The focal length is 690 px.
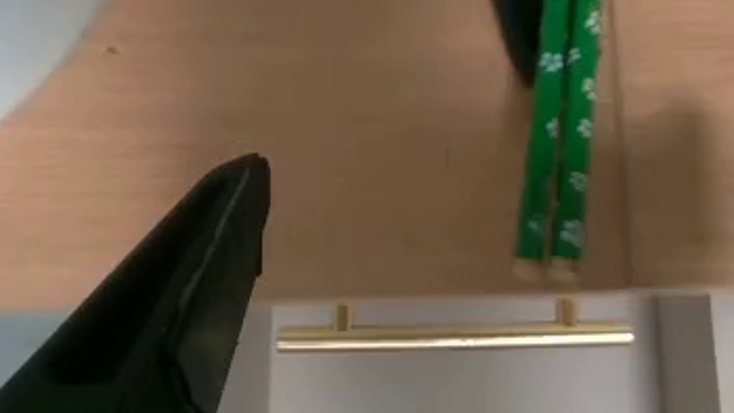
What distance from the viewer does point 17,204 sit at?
0.721ft

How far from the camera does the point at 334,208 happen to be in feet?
0.67

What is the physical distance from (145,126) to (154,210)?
2.6 centimetres

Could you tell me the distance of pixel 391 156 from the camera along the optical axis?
0.674 feet

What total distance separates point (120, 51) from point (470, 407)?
439mm

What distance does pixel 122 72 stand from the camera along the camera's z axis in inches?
8.68

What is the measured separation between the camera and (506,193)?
19.7cm

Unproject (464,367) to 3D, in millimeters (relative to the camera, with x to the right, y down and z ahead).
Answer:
(83, 137, 578)

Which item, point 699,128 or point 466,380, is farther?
point 466,380

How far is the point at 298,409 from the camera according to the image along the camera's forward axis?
0.58 m

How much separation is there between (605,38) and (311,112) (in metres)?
0.09

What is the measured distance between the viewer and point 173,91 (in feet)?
0.71

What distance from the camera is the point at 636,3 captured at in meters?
0.21

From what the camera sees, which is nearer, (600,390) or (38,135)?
(38,135)

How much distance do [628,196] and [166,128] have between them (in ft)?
0.45

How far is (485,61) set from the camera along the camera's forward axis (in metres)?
0.21

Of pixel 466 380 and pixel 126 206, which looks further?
pixel 466 380

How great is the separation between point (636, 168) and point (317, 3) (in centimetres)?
11.1

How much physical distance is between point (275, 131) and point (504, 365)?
1.376 ft

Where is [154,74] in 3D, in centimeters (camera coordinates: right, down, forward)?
(-6.3, -4.0, 21.9)

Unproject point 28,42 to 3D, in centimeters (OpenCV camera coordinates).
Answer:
(-8.6, -4.2, 19.3)
